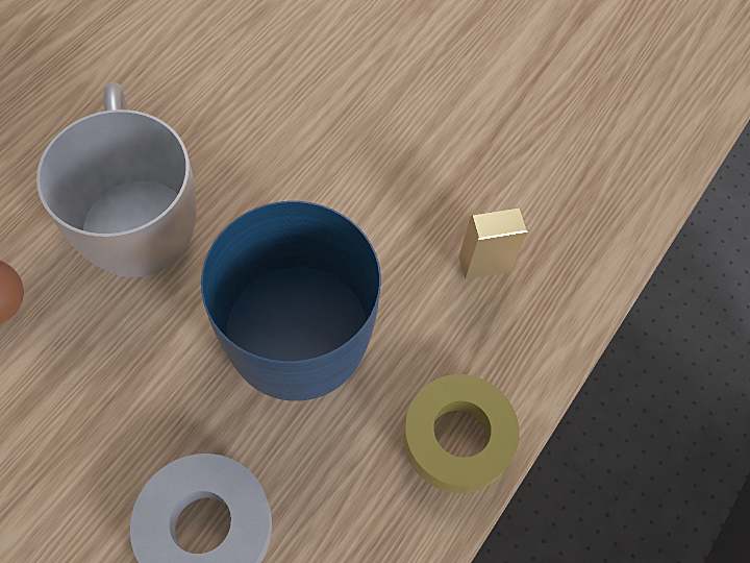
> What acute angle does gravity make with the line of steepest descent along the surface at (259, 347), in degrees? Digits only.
90
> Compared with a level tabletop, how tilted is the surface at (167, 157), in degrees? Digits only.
84
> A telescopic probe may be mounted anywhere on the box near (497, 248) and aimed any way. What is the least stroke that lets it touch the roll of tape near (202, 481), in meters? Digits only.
0.18
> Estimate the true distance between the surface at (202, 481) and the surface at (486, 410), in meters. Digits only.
0.16
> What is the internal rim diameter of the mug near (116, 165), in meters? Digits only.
0.08
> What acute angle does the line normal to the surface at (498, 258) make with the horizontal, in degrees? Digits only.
0
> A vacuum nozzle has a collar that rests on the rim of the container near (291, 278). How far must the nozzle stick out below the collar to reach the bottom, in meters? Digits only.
0.07
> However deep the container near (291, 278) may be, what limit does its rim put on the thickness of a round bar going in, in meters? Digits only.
0.09
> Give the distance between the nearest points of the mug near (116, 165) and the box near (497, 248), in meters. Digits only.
0.16
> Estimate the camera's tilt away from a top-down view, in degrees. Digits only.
25
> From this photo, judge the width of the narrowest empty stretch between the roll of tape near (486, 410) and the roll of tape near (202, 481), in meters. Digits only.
0.08
